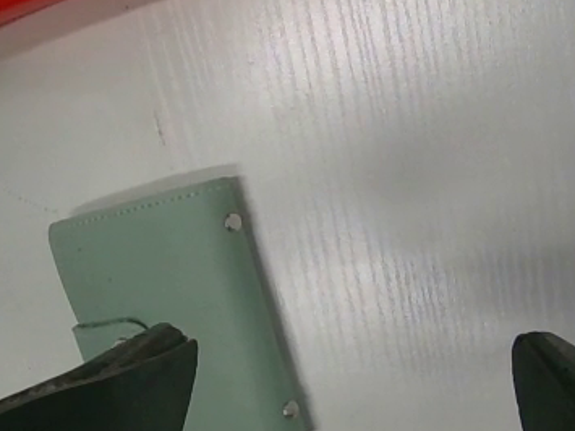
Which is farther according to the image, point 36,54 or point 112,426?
point 36,54

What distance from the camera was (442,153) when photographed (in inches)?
7.78

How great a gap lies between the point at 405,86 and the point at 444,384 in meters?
0.102

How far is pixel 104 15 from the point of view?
0.769ft

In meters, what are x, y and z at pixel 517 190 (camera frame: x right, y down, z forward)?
(0.072, -0.008, 0.191)

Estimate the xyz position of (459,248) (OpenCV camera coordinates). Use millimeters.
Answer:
(57, 11, 201)

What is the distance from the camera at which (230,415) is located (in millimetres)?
228

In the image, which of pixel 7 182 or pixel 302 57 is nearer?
pixel 302 57

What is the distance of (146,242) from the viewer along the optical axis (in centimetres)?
22.7

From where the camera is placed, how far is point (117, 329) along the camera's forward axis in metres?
0.237

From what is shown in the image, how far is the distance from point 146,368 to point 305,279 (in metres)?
0.108

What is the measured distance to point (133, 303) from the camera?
0.770ft

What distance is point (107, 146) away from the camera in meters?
0.245

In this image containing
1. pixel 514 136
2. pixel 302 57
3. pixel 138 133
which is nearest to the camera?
pixel 514 136

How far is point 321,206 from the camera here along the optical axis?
0.217m

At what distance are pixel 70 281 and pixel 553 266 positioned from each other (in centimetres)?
17.3

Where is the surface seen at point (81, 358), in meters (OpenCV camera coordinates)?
(-0.084, 0.060, 0.270)

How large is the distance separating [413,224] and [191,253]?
0.251 feet

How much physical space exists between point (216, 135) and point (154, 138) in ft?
0.081

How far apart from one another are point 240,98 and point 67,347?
132mm

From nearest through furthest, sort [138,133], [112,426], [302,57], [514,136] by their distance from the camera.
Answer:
[112,426]
[514,136]
[302,57]
[138,133]

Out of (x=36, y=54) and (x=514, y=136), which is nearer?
(x=514, y=136)

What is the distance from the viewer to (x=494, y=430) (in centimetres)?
20.9
